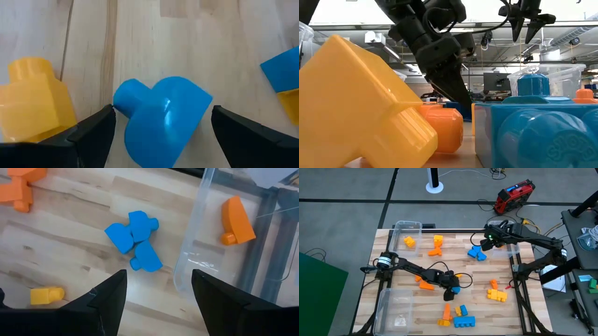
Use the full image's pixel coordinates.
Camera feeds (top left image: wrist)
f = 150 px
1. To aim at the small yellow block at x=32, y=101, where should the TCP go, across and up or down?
8.3 centimetres to the left, then 1.5 centimetres up.
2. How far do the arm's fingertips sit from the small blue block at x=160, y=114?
About 2.2 centimetres.
